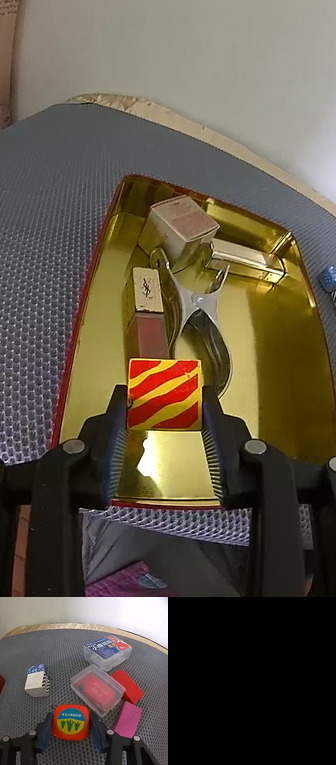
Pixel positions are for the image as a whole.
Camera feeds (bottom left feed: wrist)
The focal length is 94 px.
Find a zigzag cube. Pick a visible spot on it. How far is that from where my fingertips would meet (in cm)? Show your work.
Where the fingertips would meet: at (71, 716), depth ≈ 12.9 cm
Zigzag cube: at (37, 685), depth ≈ 12.3 cm
Ahead = object depth - fingertip depth = 12.3 - 12.9 = -0.6 cm
Right of the fingertips ≈ -4.8 cm
Down from the fingertips ≈ -4.4 cm
Distance = √(ahead² + right² + down²) = √((-0.6)² + (-4.8)² + (-4.4)²) = 6.5 cm
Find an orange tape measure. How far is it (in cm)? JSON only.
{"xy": [70, 722], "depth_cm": 9.8}
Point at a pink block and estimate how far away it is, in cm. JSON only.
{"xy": [127, 719], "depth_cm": 9.6}
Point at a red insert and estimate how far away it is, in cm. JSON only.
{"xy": [97, 689], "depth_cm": 11.9}
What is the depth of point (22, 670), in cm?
19.0
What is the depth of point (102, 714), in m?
0.113
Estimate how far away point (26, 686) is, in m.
0.126
